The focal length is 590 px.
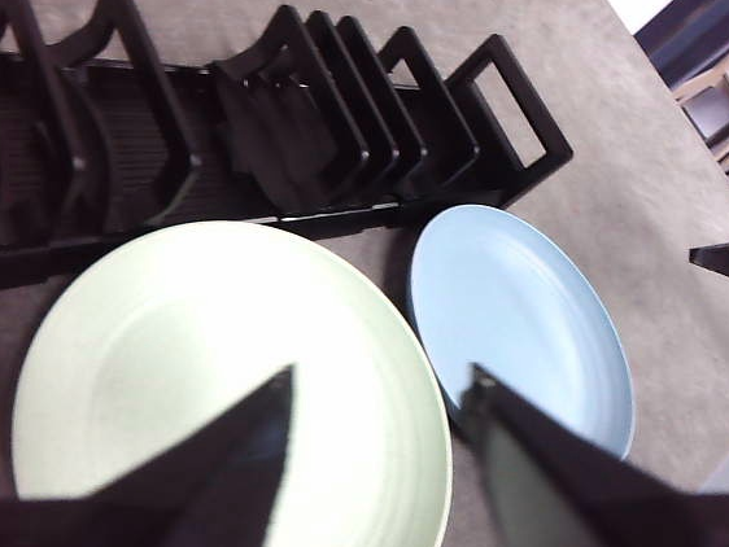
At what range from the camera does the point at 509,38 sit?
667 millimetres

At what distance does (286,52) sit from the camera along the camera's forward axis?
0.351 meters

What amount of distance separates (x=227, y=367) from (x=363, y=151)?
0.424 ft

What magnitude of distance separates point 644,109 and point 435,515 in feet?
2.356

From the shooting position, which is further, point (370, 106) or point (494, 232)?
point (494, 232)

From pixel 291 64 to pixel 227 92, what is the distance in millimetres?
44

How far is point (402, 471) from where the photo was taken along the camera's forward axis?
307mm

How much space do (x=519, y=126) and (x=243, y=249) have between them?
37.4cm

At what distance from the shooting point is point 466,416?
0.352 m

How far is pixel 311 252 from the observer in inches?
12.79

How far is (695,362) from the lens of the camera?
55.1 centimetres

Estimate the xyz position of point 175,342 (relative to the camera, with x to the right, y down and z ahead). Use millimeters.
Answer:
(-90, 33, 284)

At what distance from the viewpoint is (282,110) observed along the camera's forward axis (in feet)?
1.191

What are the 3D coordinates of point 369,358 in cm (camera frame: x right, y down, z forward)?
(0.3, 4.8, 33.2)

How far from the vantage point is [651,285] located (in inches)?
22.61

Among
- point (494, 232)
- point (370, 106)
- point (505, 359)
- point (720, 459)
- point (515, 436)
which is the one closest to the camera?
point (515, 436)

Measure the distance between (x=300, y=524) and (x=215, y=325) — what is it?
0.103 metres

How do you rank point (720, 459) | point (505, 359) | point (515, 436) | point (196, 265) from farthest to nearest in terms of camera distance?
point (720, 459) > point (505, 359) > point (196, 265) > point (515, 436)

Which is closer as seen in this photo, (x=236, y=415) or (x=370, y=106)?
(x=236, y=415)

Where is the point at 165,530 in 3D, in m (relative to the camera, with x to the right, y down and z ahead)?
(-0.024, 0.031, 0.072)

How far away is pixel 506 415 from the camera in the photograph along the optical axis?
10.2 cm

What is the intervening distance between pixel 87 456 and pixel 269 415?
0.568 feet
